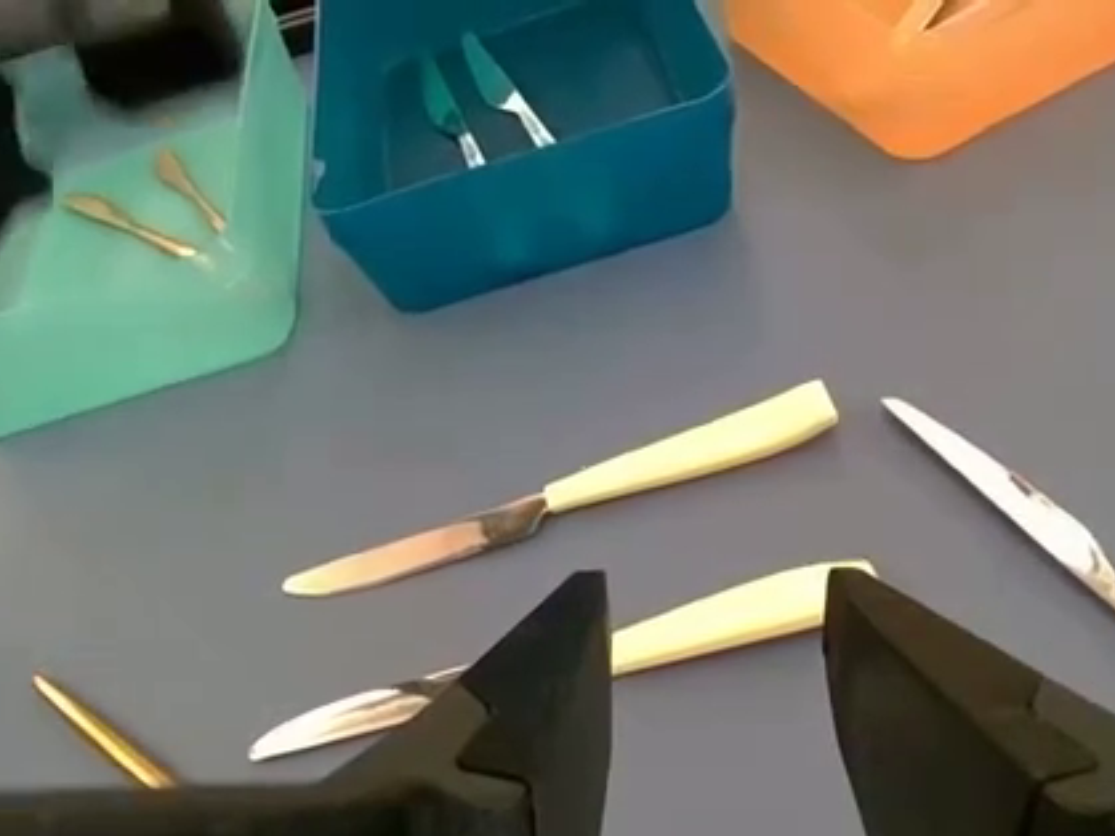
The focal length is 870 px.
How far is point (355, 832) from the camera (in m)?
0.036
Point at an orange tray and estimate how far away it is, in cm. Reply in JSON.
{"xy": [922, 67], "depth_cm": 36.3}
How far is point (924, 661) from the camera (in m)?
0.079
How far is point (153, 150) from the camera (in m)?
0.548
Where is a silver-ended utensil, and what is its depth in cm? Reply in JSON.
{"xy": [762, 429], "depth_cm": 31.6}
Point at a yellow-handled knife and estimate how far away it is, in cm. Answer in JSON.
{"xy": [762, 611], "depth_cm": 27.5}
